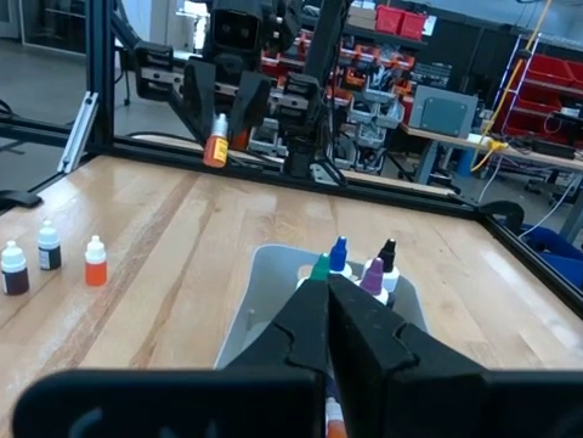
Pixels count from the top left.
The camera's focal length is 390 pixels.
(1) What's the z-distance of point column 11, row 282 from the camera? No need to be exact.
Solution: Around 33 cm.
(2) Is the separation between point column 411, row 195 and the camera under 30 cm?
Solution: No.
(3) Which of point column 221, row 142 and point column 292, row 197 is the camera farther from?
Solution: Point column 292, row 197.
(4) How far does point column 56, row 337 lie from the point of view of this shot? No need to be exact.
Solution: Around 31 cm.
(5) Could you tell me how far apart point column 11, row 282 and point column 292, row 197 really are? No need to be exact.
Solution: Around 43 cm.
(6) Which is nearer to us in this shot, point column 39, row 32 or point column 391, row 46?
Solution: Point column 391, row 46.
